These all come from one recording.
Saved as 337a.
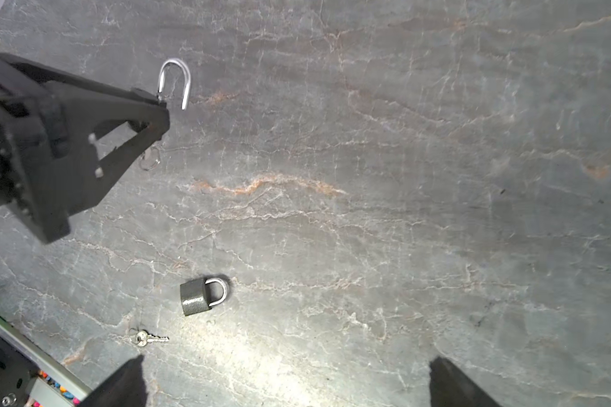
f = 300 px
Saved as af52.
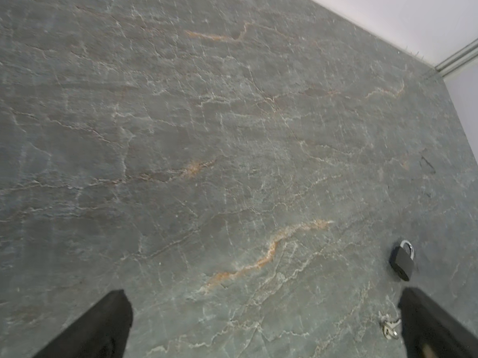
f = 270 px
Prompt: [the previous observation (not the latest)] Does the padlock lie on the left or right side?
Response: left

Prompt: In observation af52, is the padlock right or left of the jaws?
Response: right

